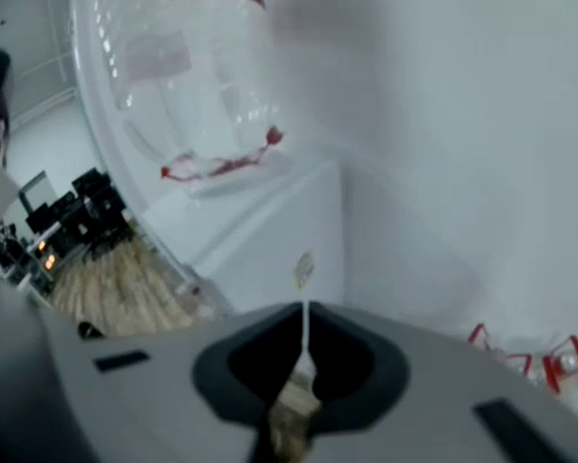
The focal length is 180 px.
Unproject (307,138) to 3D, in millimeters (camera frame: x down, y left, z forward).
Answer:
(-178, -33, 307)

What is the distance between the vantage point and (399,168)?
0.788 feet

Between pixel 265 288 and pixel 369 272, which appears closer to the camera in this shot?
pixel 265 288

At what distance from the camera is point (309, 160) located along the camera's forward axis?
10.53 inches

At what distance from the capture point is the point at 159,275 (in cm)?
143.2

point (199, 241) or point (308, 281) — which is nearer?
point (199, 241)

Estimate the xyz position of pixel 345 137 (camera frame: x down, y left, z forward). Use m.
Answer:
(-0.159, -0.094, 0.262)

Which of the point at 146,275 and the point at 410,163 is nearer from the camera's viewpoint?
the point at 410,163

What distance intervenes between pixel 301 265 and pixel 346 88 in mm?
279

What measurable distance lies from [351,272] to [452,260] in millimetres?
257

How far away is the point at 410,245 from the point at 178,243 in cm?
38.6

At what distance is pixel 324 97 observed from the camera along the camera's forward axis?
0.24 meters

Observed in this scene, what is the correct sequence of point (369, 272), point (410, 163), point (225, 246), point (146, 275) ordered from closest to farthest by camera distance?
point (225, 246), point (410, 163), point (369, 272), point (146, 275)

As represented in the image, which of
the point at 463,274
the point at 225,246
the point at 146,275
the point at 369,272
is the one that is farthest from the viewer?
the point at 146,275

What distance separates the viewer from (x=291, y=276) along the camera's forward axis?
0.800 ft

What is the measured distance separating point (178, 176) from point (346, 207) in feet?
1.04

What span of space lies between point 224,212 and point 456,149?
12.49 inches

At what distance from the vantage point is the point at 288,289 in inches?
9.66

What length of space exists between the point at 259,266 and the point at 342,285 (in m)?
0.38

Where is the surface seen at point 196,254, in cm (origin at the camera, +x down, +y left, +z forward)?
(2.2, 8.4, 15.0)

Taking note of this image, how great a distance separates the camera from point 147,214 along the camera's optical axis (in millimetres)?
263

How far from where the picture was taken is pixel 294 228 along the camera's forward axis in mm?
218

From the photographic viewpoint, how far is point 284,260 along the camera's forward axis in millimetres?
220
